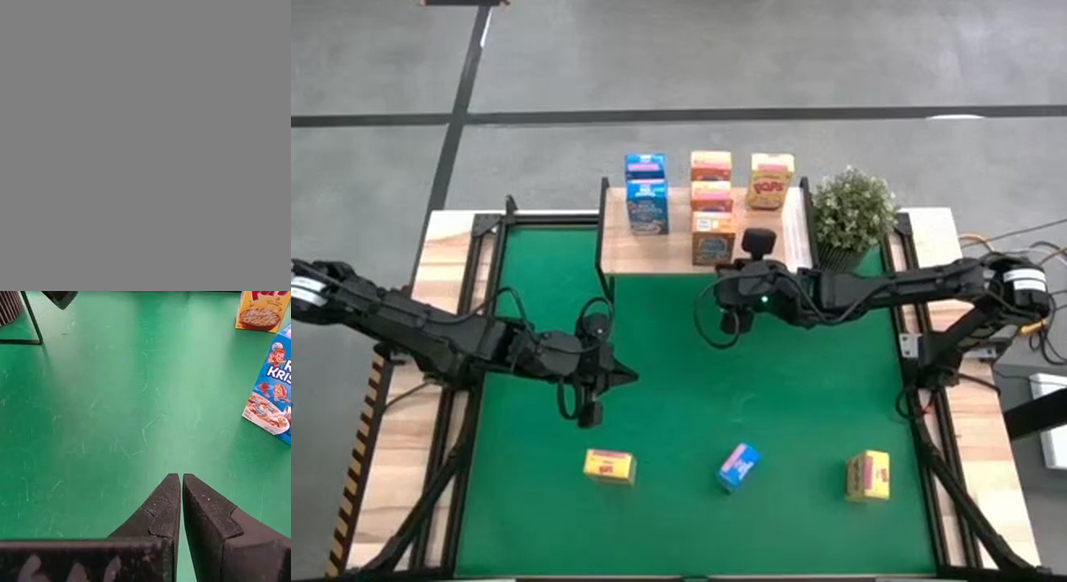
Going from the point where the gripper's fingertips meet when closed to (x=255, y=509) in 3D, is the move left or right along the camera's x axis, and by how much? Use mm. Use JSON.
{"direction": "right", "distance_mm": 98}

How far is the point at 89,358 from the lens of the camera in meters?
0.409

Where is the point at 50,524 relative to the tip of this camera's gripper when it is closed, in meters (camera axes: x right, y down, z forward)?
(-0.107, 0.065, 0.149)

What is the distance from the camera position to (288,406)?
0.905ft

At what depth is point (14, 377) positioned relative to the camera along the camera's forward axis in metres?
0.386

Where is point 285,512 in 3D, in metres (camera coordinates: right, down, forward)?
(0.143, 0.077, 0.258)

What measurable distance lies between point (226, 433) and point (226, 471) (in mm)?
54

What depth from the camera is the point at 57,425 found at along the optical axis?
332mm

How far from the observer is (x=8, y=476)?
29.0cm

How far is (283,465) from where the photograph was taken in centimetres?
29.1

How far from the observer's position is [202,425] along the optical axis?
0.327 metres

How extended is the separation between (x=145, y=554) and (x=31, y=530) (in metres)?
0.256

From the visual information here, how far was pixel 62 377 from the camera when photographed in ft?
1.266

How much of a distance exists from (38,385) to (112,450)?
159mm

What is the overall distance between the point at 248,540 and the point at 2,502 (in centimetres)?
27.9

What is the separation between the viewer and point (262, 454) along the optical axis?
0.301 metres

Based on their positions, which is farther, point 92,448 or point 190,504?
point 92,448

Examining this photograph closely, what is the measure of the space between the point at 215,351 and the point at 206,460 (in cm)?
20.7

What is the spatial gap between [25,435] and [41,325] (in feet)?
0.792

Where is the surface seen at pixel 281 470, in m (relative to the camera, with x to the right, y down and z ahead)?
(0.154, 0.039, 0.287)

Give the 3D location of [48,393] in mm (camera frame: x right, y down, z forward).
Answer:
(-132, -58, 366)

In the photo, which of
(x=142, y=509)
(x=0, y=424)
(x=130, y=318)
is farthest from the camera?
(x=130, y=318)

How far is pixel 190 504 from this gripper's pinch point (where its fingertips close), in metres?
0.023

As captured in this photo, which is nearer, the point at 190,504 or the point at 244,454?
the point at 190,504

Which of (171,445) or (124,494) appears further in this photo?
(171,445)

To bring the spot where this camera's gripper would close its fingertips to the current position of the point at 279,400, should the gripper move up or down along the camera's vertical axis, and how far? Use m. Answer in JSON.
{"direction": "up", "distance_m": 0.060}

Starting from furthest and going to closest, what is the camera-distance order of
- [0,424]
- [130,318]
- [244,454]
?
[130,318] → [0,424] → [244,454]
